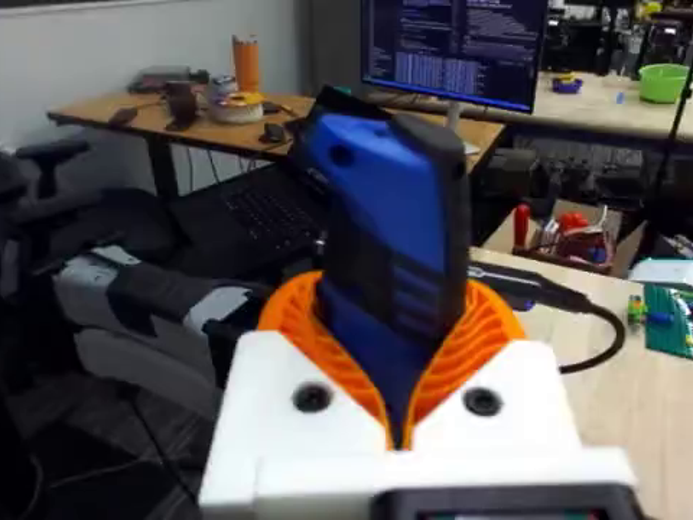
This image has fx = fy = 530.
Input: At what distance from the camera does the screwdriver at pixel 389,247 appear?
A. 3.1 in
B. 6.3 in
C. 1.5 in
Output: B.
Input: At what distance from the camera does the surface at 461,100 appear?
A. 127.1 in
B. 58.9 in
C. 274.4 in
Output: B.
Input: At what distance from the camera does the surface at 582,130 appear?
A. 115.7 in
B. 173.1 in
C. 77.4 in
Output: C.
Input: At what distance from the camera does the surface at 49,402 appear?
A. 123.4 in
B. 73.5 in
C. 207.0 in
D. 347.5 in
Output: B.
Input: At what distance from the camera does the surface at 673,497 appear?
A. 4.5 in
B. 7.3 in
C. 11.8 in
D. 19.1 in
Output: D.
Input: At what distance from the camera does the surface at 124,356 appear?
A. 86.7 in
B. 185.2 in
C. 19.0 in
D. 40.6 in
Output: C.
